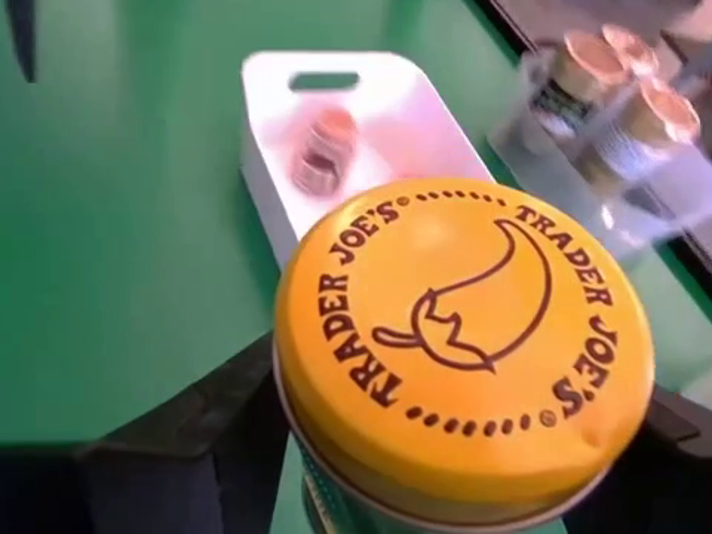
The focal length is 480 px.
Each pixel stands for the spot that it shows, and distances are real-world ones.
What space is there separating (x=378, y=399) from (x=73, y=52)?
0.431 meters

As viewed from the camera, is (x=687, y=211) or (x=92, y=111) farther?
(x=687, y=211)

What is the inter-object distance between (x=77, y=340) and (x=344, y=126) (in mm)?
208

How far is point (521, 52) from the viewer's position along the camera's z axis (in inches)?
23.24

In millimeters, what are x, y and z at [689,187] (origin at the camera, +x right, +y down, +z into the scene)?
(310, -74, 440)

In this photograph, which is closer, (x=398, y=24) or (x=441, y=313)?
(x=441, y=313)

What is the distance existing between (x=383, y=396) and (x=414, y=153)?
0.339 meters

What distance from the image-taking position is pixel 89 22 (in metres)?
0.401

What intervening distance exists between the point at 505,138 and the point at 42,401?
0.414 metres

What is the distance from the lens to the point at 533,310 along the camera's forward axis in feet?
0.219

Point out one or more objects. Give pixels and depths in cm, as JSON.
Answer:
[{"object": "yellow lid", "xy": [465, 335], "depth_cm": 6.5}]

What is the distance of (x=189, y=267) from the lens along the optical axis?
31.0 centimetres

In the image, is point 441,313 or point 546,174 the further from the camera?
point 546,174

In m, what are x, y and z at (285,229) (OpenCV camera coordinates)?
(-0.043, -0.023, 0.296)

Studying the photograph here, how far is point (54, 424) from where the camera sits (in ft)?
0.795

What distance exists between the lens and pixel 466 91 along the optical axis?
517 mm

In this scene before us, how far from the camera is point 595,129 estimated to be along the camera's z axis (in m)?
0.417

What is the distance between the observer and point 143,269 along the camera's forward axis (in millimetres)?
300
